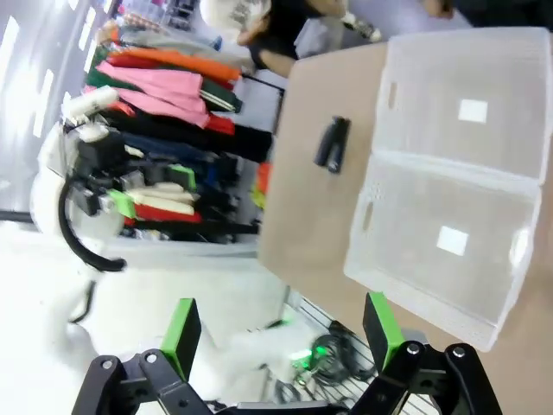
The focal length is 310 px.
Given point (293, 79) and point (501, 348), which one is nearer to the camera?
point (501, 348)

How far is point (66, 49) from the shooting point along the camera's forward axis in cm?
385.8

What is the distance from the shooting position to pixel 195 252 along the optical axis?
2.064 meters

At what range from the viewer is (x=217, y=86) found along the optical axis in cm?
163.3

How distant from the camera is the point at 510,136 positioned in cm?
35.9

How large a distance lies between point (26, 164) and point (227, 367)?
417.5cm

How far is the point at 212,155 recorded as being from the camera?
1796 millimetres

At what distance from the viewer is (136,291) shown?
5.354 ft

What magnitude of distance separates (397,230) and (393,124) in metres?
0.185

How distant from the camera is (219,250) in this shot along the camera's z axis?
2237 mm

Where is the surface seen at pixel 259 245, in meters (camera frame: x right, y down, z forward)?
(-0.054, 0.099, 0.928)

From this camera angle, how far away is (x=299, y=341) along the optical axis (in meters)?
0.850

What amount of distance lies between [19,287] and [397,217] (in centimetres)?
170.0

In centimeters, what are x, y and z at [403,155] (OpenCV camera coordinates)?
(19.3, -8.7, 45.3)

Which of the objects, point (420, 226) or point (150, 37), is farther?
point (150, 37)

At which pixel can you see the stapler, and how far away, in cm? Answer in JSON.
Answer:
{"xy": [333, 143], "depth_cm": 64.0}

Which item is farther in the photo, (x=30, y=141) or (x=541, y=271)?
(x=30, y=141)

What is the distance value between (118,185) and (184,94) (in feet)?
4.294
